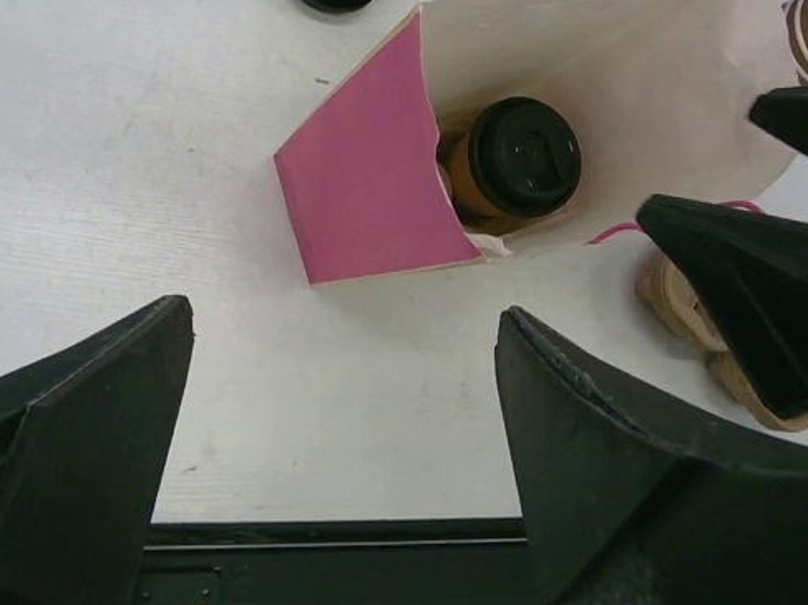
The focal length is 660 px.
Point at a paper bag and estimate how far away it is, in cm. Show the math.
Location: (652, 63)
Endpoints: (276, 160), (783, 23)
Span in pixels = sqrt((783 - 276)**2 + (160 - 23)**2) = 525 px
Physical span ~ 32.9 cm
Depth = focal length * physical span / span in pixels = 660 * 32.9 / 525 = 41.4 cm
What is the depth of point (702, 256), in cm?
21.4
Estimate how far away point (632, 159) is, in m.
0.442
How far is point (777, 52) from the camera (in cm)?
34.0
